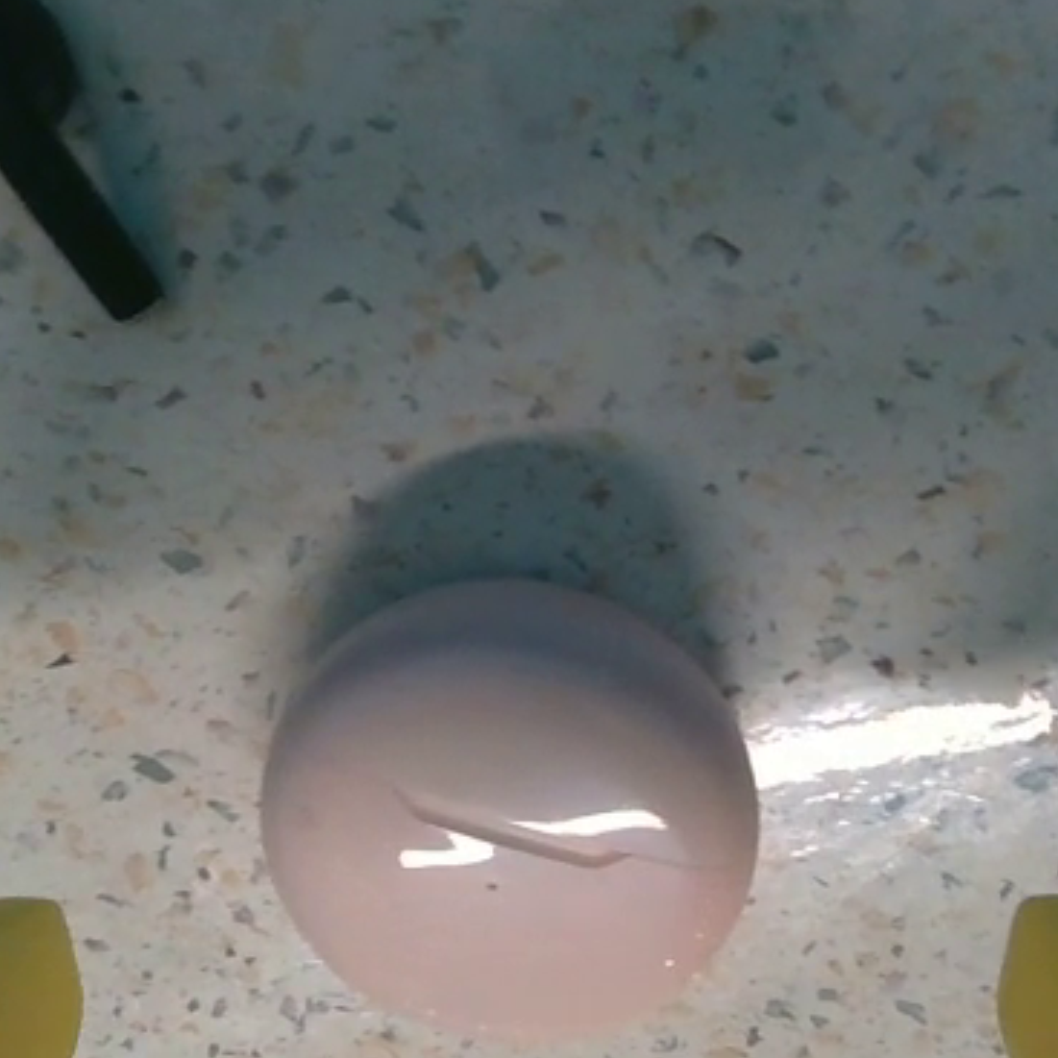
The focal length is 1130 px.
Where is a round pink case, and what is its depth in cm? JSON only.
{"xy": [511, 811], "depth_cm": 10.6}
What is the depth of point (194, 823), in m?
0.13
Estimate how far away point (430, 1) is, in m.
0.10
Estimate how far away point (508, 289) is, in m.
0.11
